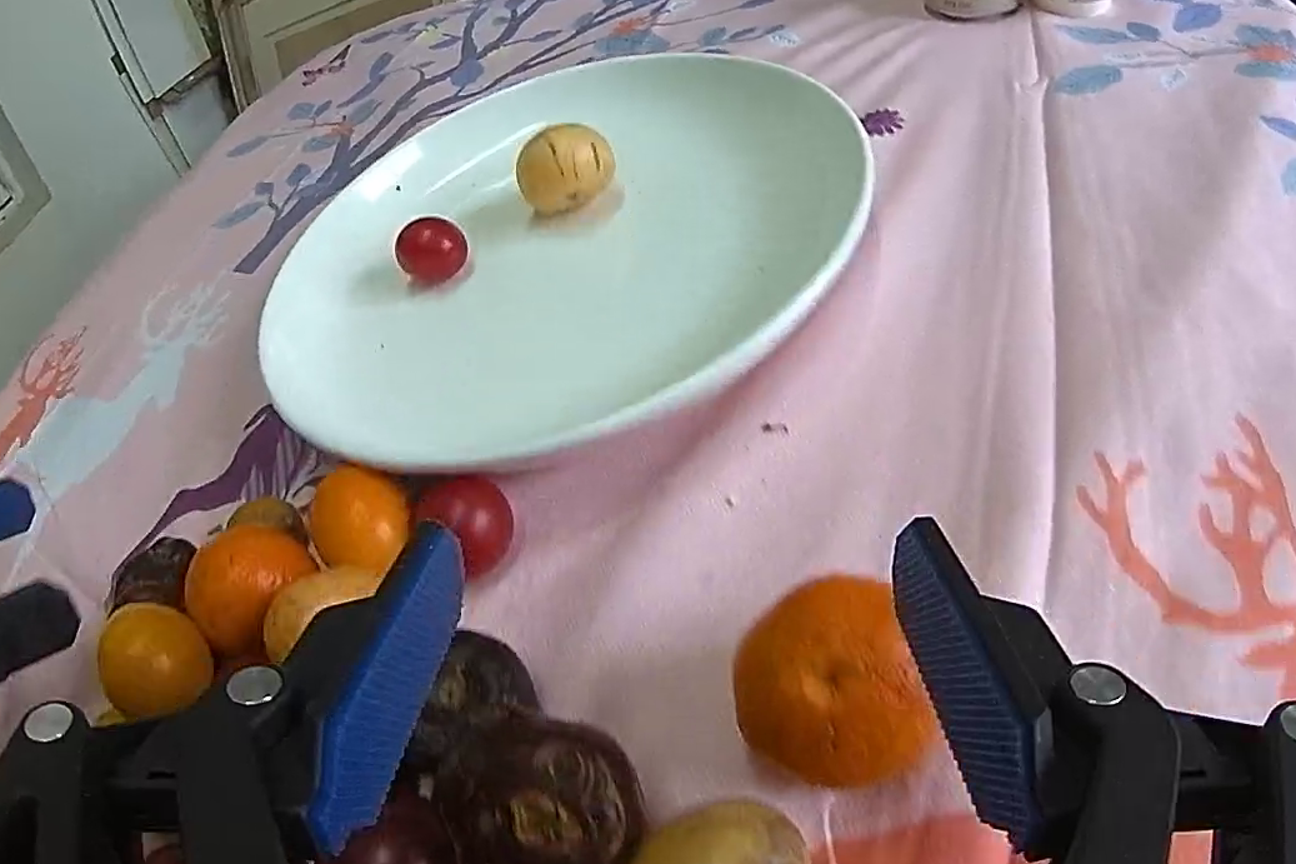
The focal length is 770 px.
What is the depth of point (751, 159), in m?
0.332
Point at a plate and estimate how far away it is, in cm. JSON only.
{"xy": [583, 325], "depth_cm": 28.6}
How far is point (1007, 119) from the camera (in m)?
0.328
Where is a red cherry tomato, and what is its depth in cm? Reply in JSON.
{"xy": [471, 507], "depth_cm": 21.3}
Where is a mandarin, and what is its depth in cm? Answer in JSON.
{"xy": [832, 704], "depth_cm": 13.4}
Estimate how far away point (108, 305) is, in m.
0.426
